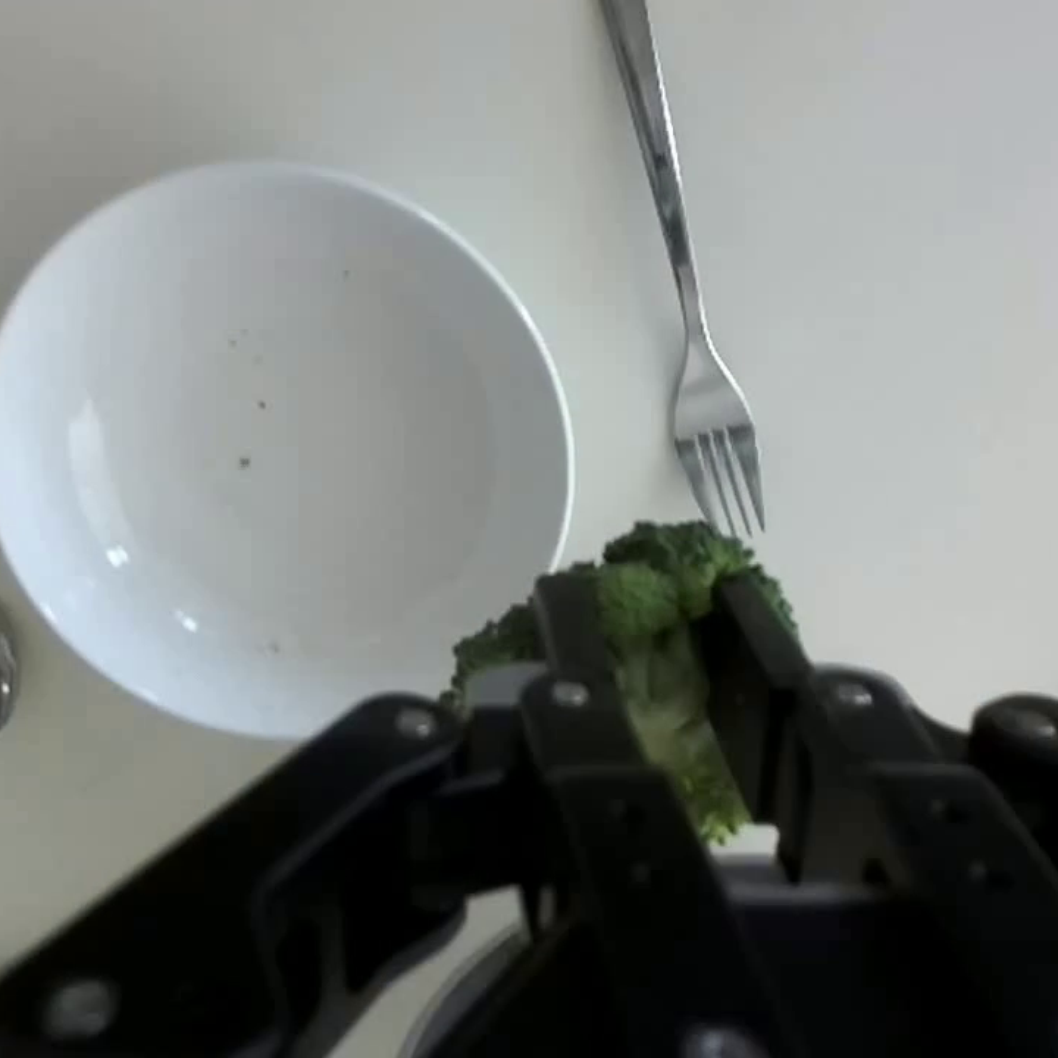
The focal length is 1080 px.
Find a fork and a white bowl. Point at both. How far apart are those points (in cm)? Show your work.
Fork: pixel (716, 443), depth ≈ 37.6 cm
White bowl: pixel (279, 423), depth ≈ 37.4 cm
Offset in the image plane ≈ 15.2 cm
Depth offset = 37.6 - 37.4 = 0.2 cm
Total distance = sqrt(offset in the image plane^2 + depth offset^2) = sqrt(15.2^2 + 0.2^2) = 15.2 cm
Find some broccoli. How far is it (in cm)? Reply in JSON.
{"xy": [664, 560], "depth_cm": 17.3}
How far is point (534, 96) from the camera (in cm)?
34.2
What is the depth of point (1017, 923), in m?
0.083
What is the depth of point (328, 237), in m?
0.341
